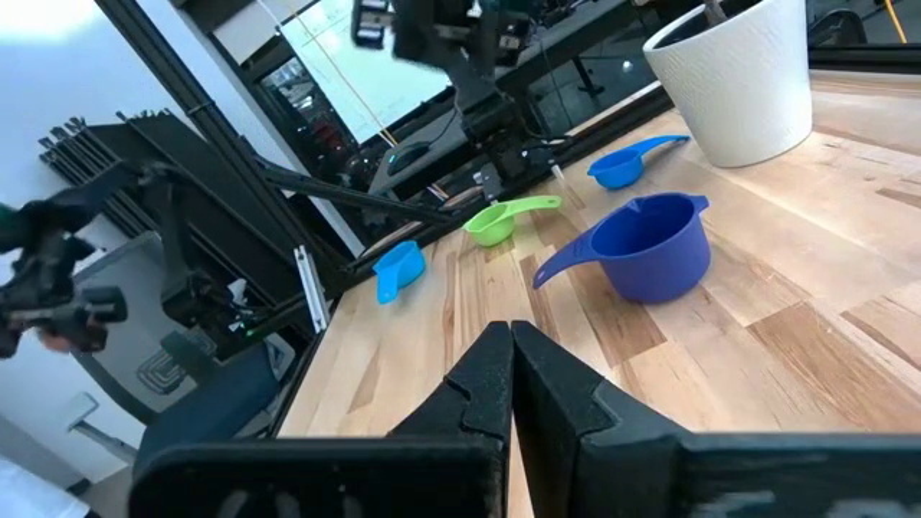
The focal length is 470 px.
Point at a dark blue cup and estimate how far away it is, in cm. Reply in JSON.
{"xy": [656, 251], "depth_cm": 32.8}
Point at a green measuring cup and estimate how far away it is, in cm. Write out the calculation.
Position in the image: (491, 225)
Endpoints: (473, 237), (540, 196)
Size in pixels = √((540 − 473)² + (237 − 196)²) = 79 px
Physical size ≈ 10.3 cm
Distance from the camera = focal length × physical size / size in pixels = 470 × 10.3 / 79 = 61.3 cm
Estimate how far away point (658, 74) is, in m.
0.453
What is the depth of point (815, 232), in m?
0.334
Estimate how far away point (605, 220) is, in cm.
38.5
